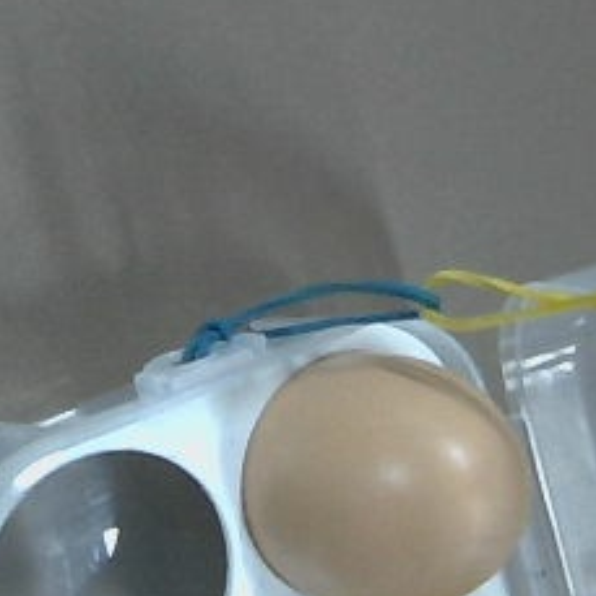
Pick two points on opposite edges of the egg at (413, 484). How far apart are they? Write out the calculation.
True size ≈ 4.5 cm
Edge pixels: (243, 484), (527, 484)
Apparent size = 527 - 243 = 284 px
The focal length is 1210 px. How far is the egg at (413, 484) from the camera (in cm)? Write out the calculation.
Distance = focal length × true size / apparent size = 1210 × 4.5 / 284 = 19.2 cm
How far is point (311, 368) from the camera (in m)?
0.20
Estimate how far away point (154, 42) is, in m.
0.23
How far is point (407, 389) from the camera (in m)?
0.19
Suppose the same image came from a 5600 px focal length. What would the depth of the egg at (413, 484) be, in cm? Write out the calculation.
Distance = focal length × true size / apparent size = 5600 × 4.5 / 284 = 88.7 cm
